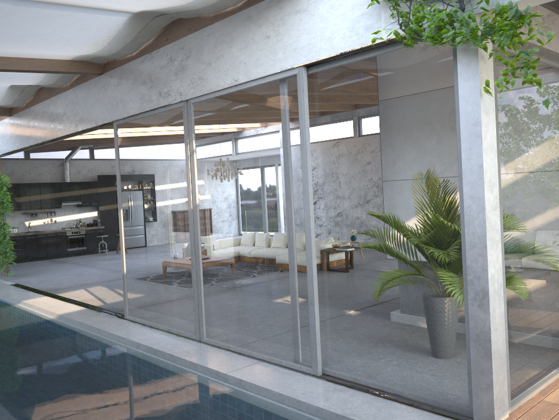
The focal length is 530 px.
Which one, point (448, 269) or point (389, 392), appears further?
point (389, 392)

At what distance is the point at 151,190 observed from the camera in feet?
21.9

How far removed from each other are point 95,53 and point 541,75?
5.12 metres

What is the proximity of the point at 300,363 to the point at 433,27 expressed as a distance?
3053 mm

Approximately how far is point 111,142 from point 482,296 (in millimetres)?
15237

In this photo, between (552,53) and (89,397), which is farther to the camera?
(89,397)

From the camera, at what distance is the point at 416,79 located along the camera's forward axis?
3.89 metres

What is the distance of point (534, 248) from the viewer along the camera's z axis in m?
4.14

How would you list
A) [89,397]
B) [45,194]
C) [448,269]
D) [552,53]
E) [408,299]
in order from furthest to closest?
1. [45,194]
2. [89,397]
3. [552,53]
4. [408,299]
5. [448,269]

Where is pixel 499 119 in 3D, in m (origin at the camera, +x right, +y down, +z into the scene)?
(1.56, -0.64, 3.76)

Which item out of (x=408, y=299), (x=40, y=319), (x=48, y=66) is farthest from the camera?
(x=40, y=319)

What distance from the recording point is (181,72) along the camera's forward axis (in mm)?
5977

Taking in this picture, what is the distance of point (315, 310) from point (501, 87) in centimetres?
242

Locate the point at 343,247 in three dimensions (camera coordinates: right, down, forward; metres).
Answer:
(0.54, 0.32, 4.52)

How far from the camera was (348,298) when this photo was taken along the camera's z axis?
451 centimetres

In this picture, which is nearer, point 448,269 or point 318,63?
point 448,269

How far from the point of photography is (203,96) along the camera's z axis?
570 centimetres

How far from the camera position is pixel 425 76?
3.84 m

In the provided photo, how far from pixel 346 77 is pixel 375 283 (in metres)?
1.70

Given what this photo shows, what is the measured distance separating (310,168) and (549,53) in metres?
2.16

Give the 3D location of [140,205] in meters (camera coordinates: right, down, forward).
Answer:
(-1.81, -0.05, 6.89)

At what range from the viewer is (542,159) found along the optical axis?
4270 mm

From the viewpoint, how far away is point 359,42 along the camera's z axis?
162 inches
